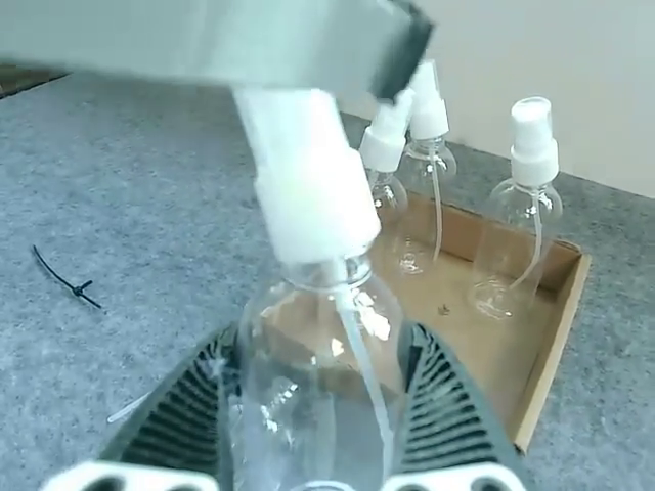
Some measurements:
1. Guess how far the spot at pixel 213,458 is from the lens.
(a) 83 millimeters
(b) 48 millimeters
a
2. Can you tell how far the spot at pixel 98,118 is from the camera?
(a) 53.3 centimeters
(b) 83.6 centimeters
a
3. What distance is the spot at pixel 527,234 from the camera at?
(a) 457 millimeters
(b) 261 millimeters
b
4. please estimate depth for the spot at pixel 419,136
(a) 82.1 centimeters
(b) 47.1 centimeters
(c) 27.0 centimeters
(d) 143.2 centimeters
c
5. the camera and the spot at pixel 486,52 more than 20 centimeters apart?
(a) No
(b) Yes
b
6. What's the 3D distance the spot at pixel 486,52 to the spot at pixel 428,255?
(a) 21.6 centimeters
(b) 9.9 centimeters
a
